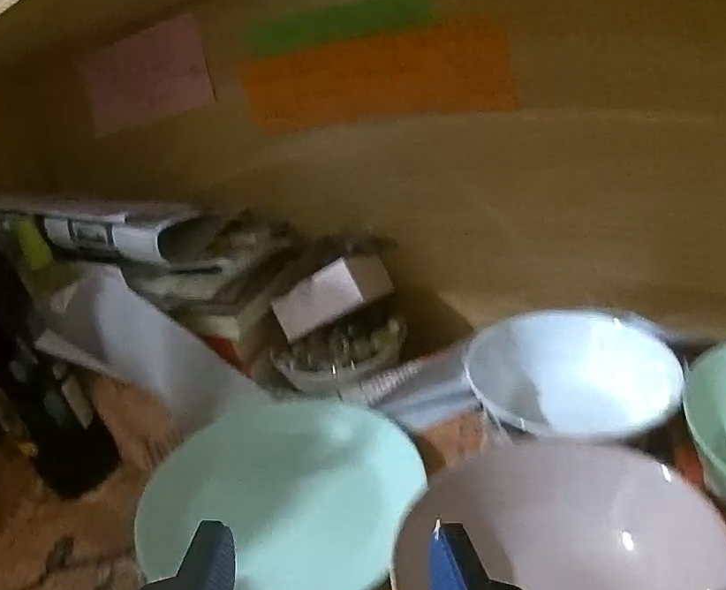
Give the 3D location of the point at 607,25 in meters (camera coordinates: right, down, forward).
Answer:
(0.154, -0.178, 0.292)

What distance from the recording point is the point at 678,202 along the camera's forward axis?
32.7 centimetres

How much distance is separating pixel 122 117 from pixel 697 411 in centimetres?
50.6

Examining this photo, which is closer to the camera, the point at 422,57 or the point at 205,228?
the point at 422,57

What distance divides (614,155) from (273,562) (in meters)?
0.336

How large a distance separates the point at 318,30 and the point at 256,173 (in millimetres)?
132

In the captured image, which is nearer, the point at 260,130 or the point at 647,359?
the point at 647,359

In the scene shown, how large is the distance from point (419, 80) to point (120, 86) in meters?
0.267

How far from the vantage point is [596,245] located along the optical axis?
1.202 ft

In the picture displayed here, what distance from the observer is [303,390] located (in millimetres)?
391

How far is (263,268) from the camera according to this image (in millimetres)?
400

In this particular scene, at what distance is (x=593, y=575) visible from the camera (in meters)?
0.236

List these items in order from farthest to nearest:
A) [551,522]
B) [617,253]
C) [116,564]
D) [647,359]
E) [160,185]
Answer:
[160,185] > [617,253] > [647,359] > [116,564] > [551,522]

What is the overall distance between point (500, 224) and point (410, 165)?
7.7 centimetres

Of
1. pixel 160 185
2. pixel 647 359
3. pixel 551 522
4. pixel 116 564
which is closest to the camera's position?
pixel 551 522

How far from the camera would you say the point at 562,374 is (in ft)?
1.208

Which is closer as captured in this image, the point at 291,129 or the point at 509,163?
the point at 509,163

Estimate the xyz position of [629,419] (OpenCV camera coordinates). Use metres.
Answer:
(0.176, 0.073, 0.320)

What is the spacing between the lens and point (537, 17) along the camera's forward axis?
1.010ft

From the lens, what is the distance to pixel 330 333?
39.8 centimetres

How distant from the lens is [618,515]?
241 mm

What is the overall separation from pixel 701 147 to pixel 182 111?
39.6cm

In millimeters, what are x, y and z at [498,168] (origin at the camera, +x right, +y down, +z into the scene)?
(95, -91, 369)
